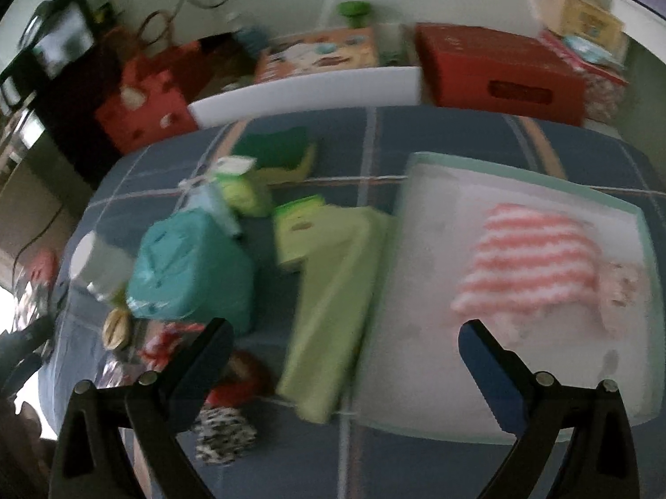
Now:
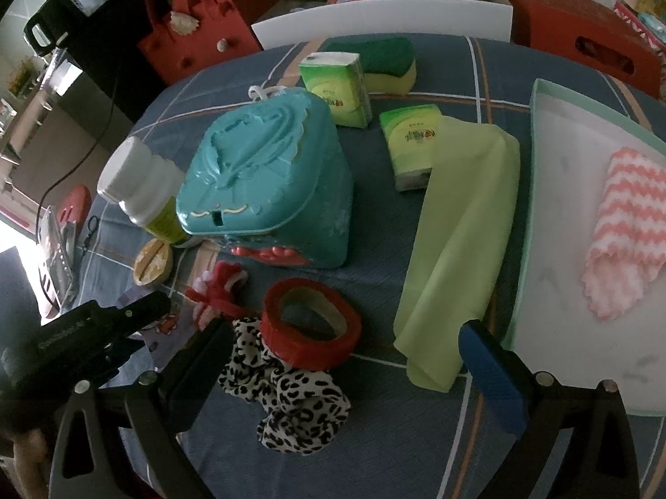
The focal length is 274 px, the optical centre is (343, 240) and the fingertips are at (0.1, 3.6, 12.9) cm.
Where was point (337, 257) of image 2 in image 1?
[241, 327]
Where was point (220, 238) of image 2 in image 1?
[157, 319]
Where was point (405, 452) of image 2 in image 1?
[304, 469]
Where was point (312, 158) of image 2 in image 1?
[204, 269]
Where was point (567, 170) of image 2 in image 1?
[442, 234]
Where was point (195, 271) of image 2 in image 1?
[147, 337]
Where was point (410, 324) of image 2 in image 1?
[288, 377]
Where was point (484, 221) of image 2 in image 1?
[343, 298]
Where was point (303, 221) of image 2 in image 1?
[206, 309]
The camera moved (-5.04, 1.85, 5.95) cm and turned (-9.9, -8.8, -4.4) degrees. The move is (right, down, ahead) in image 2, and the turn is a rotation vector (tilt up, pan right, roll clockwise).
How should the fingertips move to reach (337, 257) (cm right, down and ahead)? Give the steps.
Same point in image 1: (241, 327)
Lens distortion: too large to triangulate
Depth ≈ 16.3 cm
Right of the camera = (x - centre x) · depth / focal length = (337 - 343) · 16.3 / 274 = -0.4 cm
Down from the camera = (y - centre y) · depth / focal length = (257 - 240) · 16.3 / 274 = 1.0 cm
Offset = (right, down, depth) - fingertips = (-0.4, 1.0, 16.3) - (0.1, 3.6, 12.9) = (-0.5, -2.6, 3.4) cm
Between the fingers? no
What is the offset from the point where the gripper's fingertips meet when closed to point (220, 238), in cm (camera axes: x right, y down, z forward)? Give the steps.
Same point in image 1: (157, 319)
Lens distortion: too large to triangulate
Depth ≈ 12.6 cm
Right of the camera ≈ -6.1 cm
Down from the camera ≈ -0.1 cm
Offset = (right, down, depth) - fingertips = (-6.1, -0.1, 12.6) - (0.1, 3.6, 12.9) = (-6.2, -3.7, -0.3) cm
Between the fingers? no
